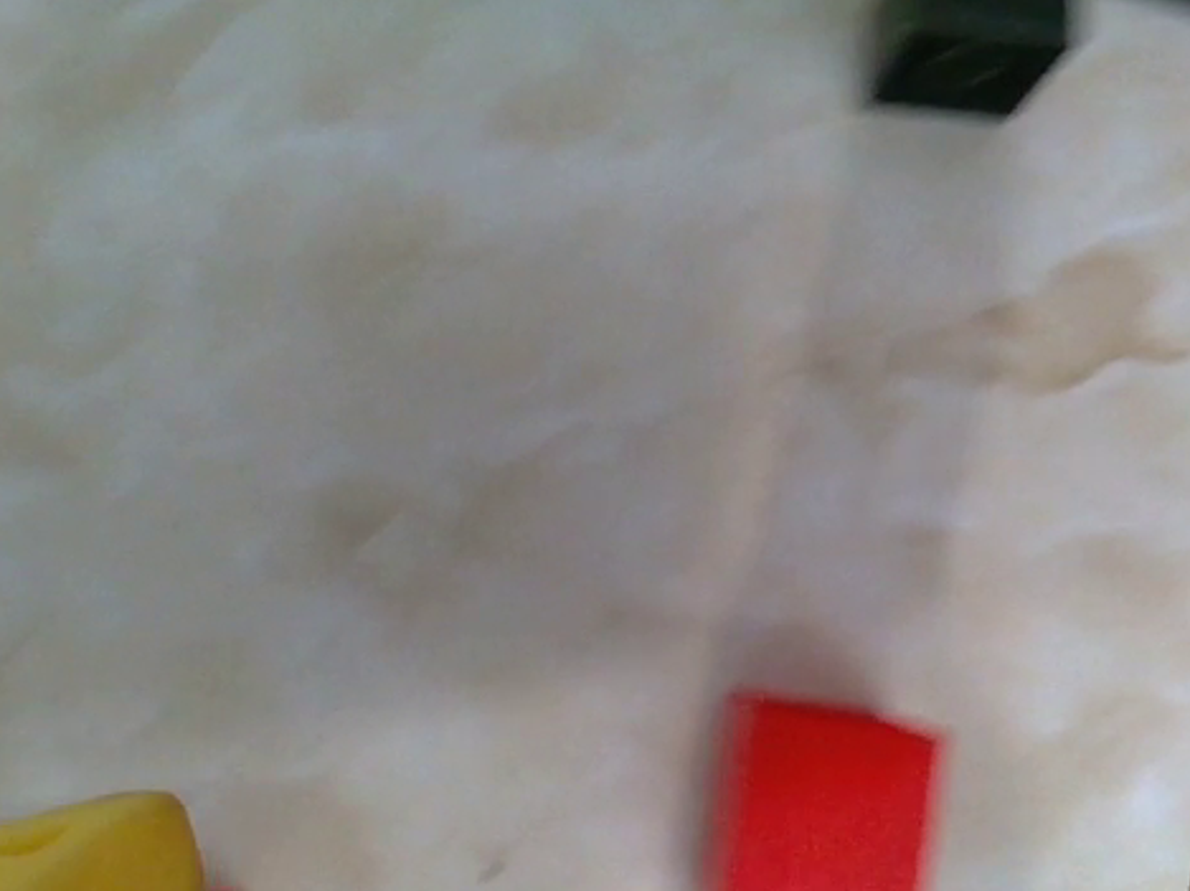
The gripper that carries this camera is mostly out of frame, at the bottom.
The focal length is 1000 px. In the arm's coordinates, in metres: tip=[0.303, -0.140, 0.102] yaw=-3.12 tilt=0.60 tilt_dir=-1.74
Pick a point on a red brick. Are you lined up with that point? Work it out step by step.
Red brick: pixel (823, 844)
Where the gripper would land, going straight down: (628, 739)
Gap right in the picture ≈ 0.029 m
Gap up in the picture ≈ -0.012 m
Picture right, in the arm's axes = (cos(yaw), sin(yaw)) = (cos(-3.12), sin(-3.12)) = (-1.000, -0.022)
Picture up, in the arm's axes = (-sin(yaw), cos(yaw)) = (0.022, -1.000)
Move = gap right × picture right + gap up × picture up = 0.029 × (-1.000, -0.022) + (-0.012) × (0.022, -1.000) = (-0.029, 0.011) m
Goal = tip + move = (0.303, -0.140) + (-0.029, 0.011) = (0.274, -0.129) m
Length of the move = √((-0.029)² + 0.011²) = 0.031 m
Lined up (within 0.02 m)? 0.031 ≥ 0.02, so no
